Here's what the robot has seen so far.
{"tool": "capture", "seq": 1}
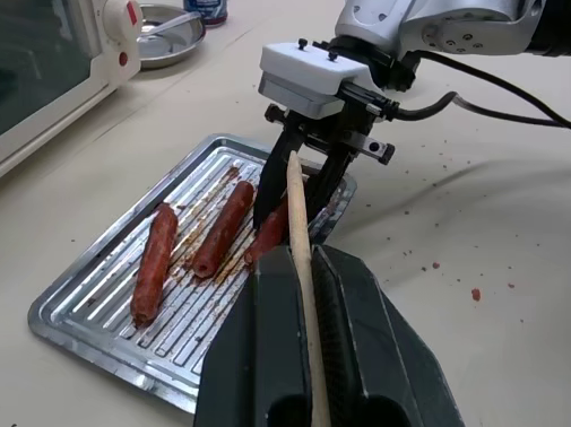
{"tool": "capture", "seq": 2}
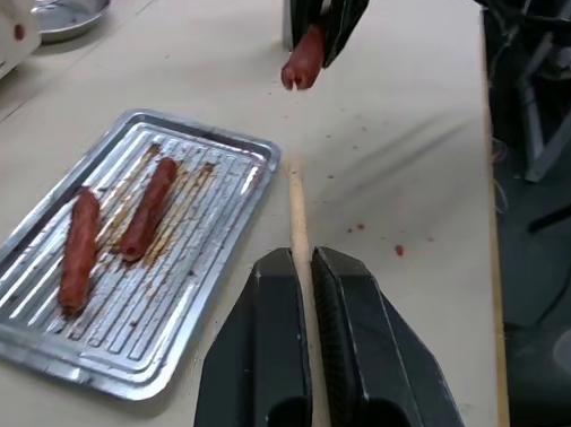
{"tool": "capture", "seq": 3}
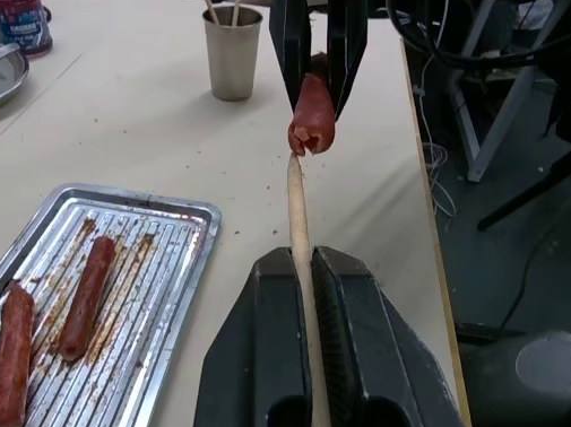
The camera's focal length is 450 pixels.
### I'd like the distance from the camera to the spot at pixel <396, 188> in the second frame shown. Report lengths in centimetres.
35.7 cm

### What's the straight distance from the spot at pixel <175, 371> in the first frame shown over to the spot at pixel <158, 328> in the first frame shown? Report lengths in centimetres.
3.2 cm

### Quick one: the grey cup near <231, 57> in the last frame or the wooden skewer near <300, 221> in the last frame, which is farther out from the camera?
the grey cup

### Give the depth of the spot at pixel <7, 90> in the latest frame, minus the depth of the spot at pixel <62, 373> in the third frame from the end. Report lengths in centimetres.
21.1 cm

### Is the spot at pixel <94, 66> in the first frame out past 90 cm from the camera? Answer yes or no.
no

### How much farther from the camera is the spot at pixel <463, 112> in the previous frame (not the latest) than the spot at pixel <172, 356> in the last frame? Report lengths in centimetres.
19.5 cm

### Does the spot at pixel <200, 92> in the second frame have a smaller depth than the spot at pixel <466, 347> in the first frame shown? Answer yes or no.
no

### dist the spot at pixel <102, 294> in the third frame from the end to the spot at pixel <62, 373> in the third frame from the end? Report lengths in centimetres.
5.3 cm

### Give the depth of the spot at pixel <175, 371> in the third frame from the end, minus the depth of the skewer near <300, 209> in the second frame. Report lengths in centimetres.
8.6 cm

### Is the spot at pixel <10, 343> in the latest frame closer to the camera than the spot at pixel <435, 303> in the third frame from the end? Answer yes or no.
yes

